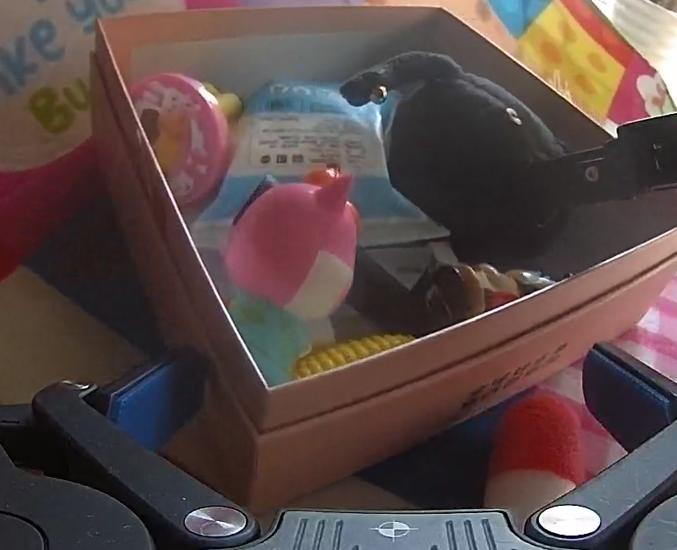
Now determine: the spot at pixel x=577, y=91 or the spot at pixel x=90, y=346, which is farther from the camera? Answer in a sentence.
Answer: The spot at pixel x=577, y=91 is the more distant one.
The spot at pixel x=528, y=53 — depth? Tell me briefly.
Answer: Depth: 43.8 cm.
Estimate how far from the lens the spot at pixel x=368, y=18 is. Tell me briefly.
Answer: Estimated at 29.7 cm.
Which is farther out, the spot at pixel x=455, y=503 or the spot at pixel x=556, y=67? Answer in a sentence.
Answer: The spot at pixel x=556, y=67, it's more distant.
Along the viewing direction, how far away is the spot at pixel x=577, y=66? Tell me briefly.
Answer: Roughly 45.8 cm from the viewpoint.
